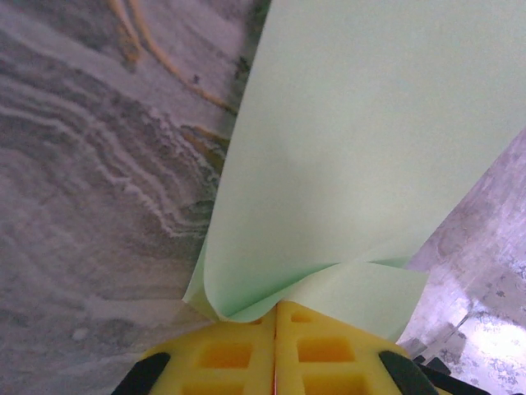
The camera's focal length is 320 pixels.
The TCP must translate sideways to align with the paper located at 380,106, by 22mm right.
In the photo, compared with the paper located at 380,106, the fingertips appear lower.
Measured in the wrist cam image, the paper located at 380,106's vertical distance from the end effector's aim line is 60mm up.
